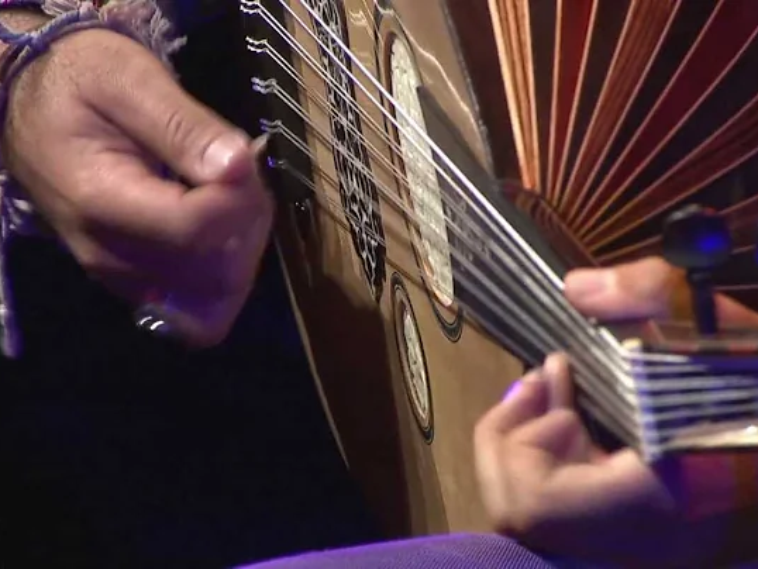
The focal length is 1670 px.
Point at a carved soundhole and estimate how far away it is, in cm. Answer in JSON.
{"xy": [421, 178], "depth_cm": 76.7}
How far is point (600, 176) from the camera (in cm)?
66.2
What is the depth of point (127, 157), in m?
0.83
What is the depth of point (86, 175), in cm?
84.1
